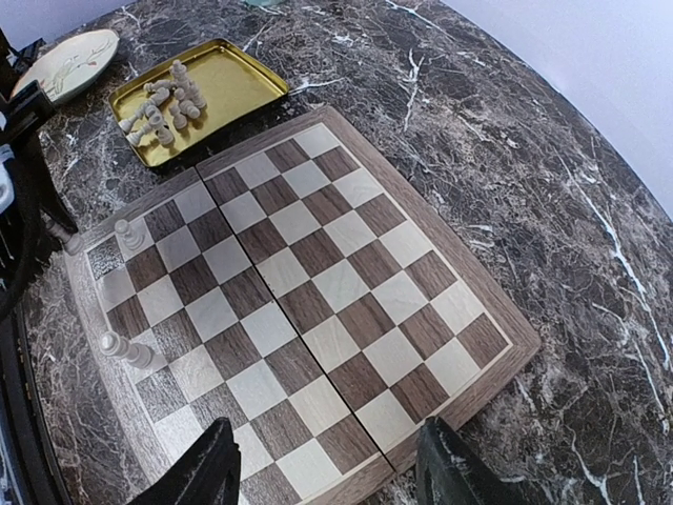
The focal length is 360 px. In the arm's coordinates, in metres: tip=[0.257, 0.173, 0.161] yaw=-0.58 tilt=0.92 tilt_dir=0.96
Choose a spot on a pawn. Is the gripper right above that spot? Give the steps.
Pawn: at (131, 239)
Going straight down, the gripper lands at: (320, 429)
Gap right in the image ~ -0.148 m
Gap up in the image ~ 0.129 m
Image right, in the arm's axes = (cos(yaw), sin(yaw)) = (cos(-0.58), sin(-0.58)) = (0.836, -0.548)
Image up, in the arm's axes = (-sin(yaw), cos(yaw)) = (0.548, 0.836)
Move = gap right * image right + gap up * image up = -0.148 * (0.836, -0.548) + 0.129 * (0.548, 0.836) = (-0.053, 0.189) m
Goal = tip + move = (0.257, 0.173) + (-0.053, 0.189) = (0.204, 0.362) m
Length of the move = sqrt((-0.053)**2 + 0.189**2) = 0.196 m
Lined up (within 0.02 m)? 0.196 >= 0.02, so no
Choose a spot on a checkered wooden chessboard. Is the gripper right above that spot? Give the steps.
Checkered wooden chessboard: at (309, 312)
Going straight down, the gripper lands at: (320, 429)
Gap right in the image ~ -0.008 m
Gap up in the image ~ 0.077 m
Image right, in the arm's axes = (cos(yaw), sin(yaw)) = (cos(-0.58), sin(-0.58)) = (0.836, -0.548)
Image up, in the arm's axes = (-sin(yaw), cos(yaw)) = (0.548, 0.836)
Move = gap right * image right + gap up * image up = -0.008 * (0.836, -0.548) + 0.077 * (0.548, 0.836) = (0.036, 0.069) m
Goal = tip + move = (0.257, 0.173) + (0.036, 0.069) = (0.293, 0.242) m
Length of the move = sqrt(0.036**2 + 0.069**2) = 0.078 m
Lined up (within 0.02 m)? 0.078 >= 0.02, so no
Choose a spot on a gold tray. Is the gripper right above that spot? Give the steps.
Gold tray: at (237, 84)
Going straight down, the gripper lands at: (320, 429)
Gap right in the image ~ -0.099 m
Gap up in the image ~ 0.352 m
Image right, in the arm's axes = (cos(yaw), sin(yaw)) = (cos(-0.58), sin(-0.58)) = (0.836, -0.548)
Image up, in the arm's axes = (-sin(yaw), cos(yaw)) = (0.548, 0.836)
Move = gap right * image right + gap up * image up = -0.099 * (0.836, -0.548) + 0.352 * (0.548, 0.836) = (0.110, 0.349) m
Goal = tip + move = (0.257, 0.173) + (0.110, 0.349) = (0.367, 0.522) m
Length of the move = sqrt(0.110**2 + 0.349**2) = 0.366 m
Lined up (within 0.02 m)? 0.366 >= 0.02, so no
